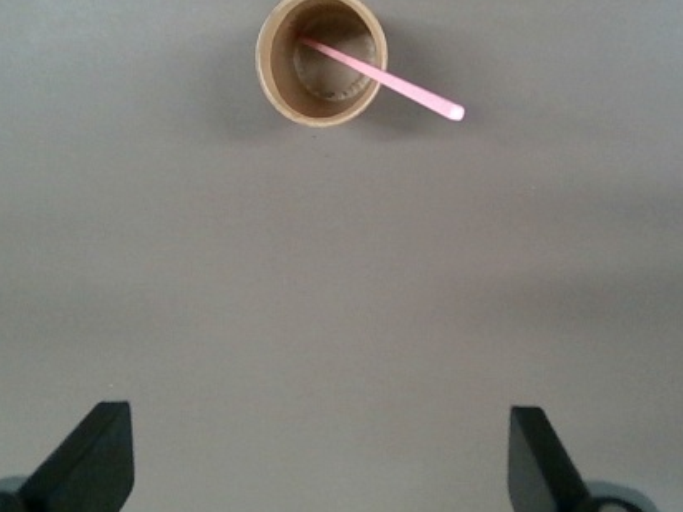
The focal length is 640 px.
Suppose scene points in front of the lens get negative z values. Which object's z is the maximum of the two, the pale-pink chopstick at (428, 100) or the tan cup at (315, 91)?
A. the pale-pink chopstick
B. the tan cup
A
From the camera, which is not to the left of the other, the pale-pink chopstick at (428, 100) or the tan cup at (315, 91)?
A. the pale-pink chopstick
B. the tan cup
A
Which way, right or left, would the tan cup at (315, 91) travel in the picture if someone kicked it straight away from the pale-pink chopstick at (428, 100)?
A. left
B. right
A
